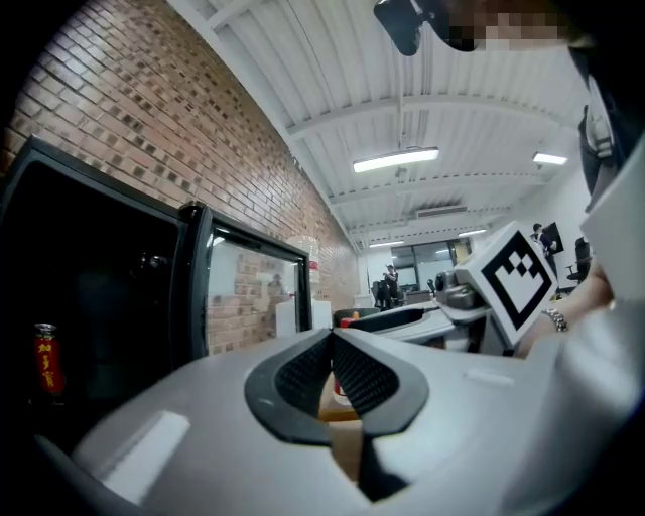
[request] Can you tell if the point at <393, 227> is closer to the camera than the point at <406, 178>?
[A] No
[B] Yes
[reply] [A]
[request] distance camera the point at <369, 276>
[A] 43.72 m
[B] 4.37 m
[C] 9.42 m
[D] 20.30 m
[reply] [B]
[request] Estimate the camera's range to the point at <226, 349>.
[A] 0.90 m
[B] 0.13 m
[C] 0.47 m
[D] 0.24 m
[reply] [D]
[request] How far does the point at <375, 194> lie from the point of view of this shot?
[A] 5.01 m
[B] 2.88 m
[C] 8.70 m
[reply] [B]
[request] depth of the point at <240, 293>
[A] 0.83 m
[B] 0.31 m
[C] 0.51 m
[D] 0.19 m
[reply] [B]
